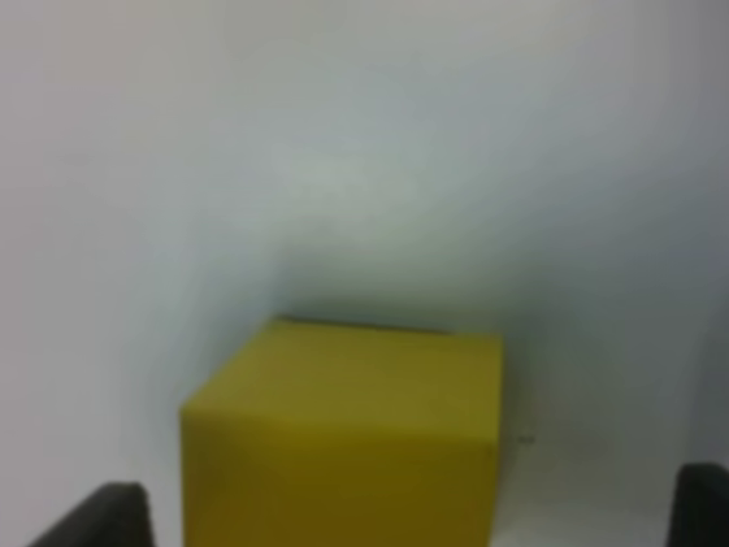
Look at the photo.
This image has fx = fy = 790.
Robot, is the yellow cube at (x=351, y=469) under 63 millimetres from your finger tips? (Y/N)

Y.

